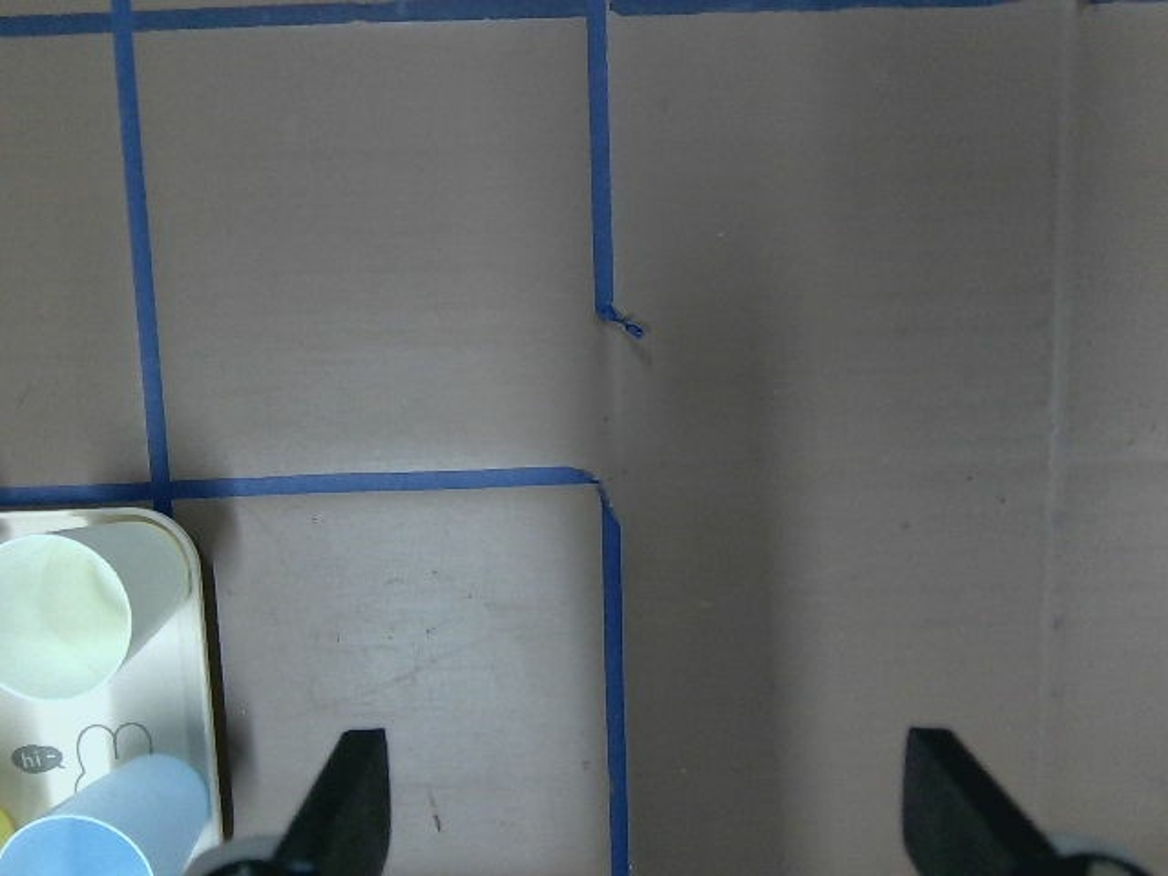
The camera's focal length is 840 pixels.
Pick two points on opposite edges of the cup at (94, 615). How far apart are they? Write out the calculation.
Actual size: about 7.5 cm
Endpoints: (94, 526), (94, 687)
Size in the image = 687 - 526 = 161 px
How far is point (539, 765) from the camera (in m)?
0.469
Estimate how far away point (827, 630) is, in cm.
46.4
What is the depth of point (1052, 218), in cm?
44.1
